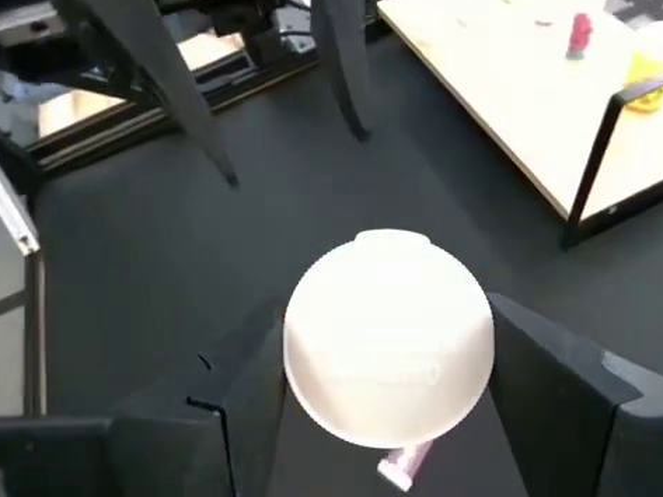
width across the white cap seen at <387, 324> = 1.7 inches
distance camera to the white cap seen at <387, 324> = 3.5 inches
